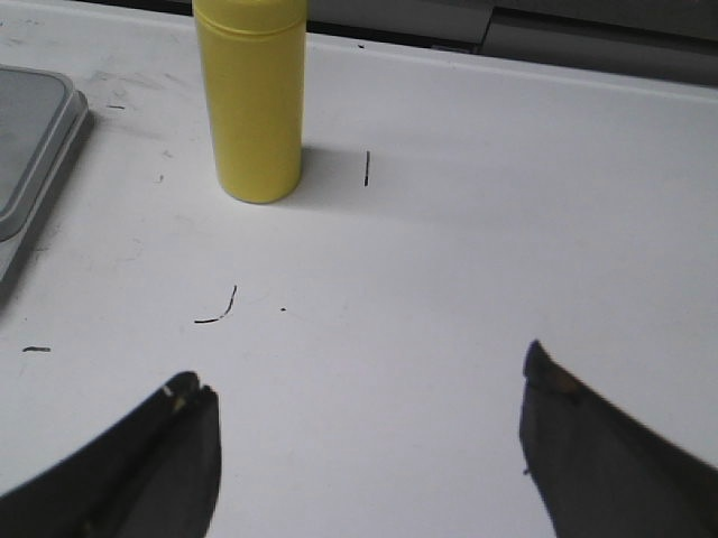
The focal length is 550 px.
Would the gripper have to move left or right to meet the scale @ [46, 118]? Left.
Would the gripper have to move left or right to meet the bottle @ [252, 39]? Left.
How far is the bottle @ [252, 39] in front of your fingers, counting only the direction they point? 219 millimeters.
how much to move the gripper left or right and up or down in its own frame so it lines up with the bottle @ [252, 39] 59 millimeters left; 75 millimeters up.
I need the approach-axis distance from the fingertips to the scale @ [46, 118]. 296 millimeters.
